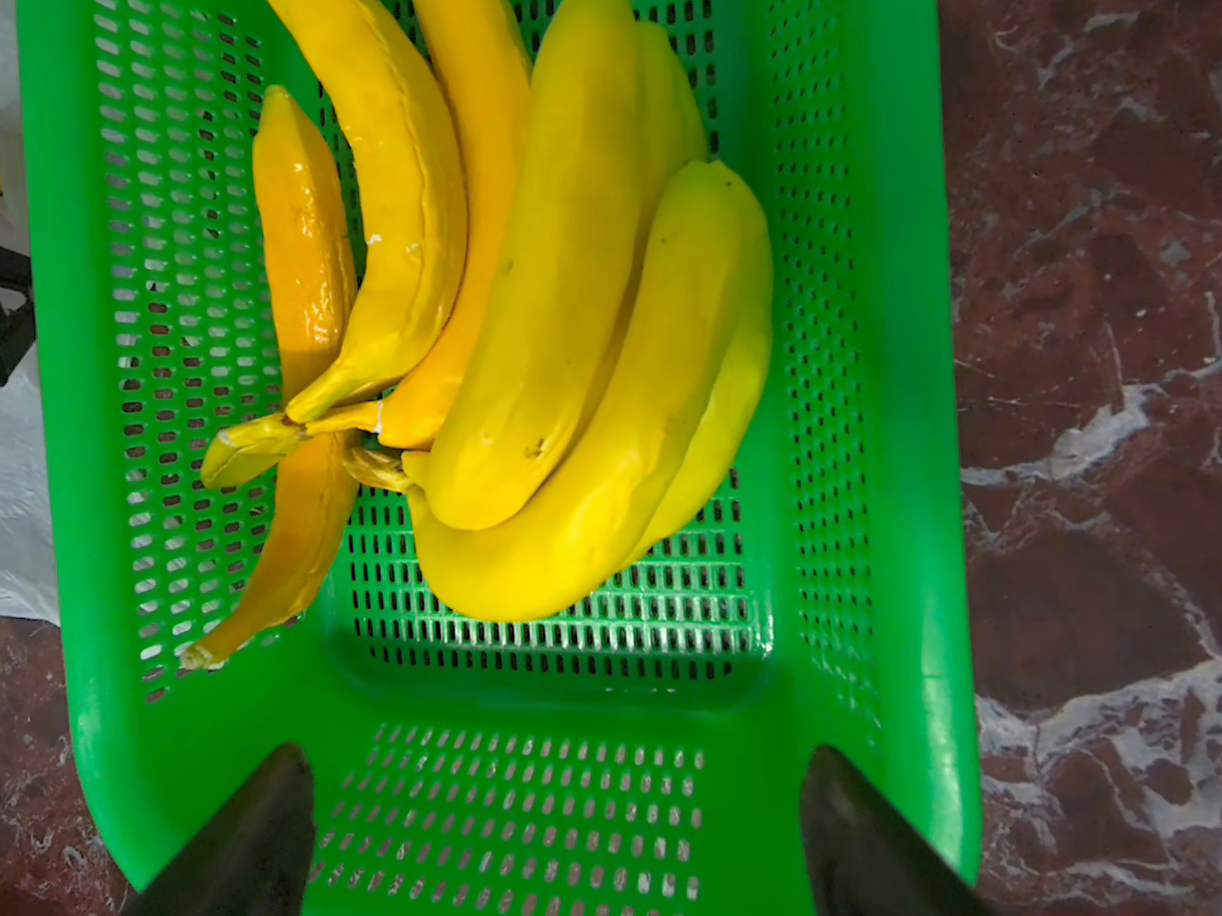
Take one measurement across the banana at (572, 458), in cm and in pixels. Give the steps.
Actual size ≈ 13.4 cm
Edge pixels: (448, 604), (758, 241)
Apparent size = sqrt((758 - 448)^2 + (604 - 241)^2) = 477 px
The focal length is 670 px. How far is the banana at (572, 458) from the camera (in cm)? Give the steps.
Depth = focal length * actual size / apparent size = 670 * 13.4 / 477 = 18.8 cm
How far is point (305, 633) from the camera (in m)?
0.289
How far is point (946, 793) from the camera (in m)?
0.149
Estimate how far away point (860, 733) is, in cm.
18.0
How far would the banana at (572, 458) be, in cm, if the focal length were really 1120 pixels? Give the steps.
Depth = focal length * actual size / apparent size = 1120 * 13.4 / 477 = 31.5 cm
